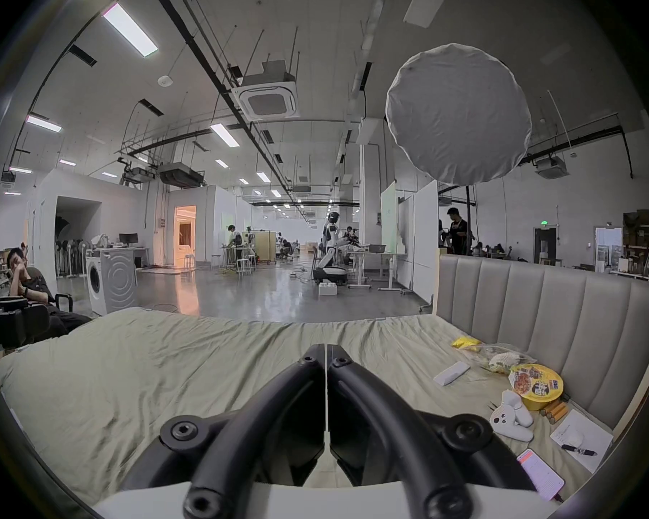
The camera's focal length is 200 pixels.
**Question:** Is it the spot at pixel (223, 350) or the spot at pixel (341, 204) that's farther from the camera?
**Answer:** the spot at pixel (341, 204)

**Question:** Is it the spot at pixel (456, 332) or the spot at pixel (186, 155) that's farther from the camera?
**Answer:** the spot at pixel (186, 155)

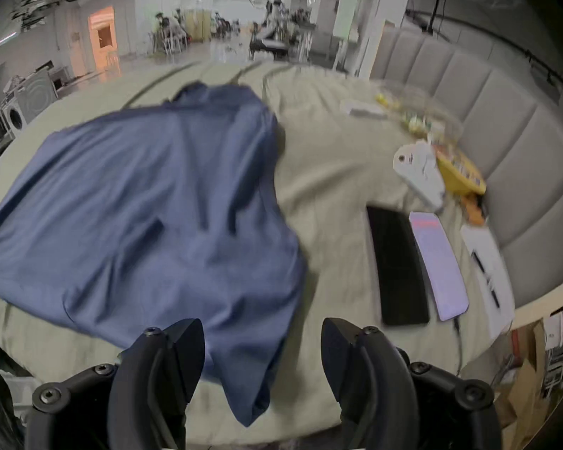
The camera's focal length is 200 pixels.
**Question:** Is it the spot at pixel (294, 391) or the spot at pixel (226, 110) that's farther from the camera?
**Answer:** the spot at pixel (226, 110)

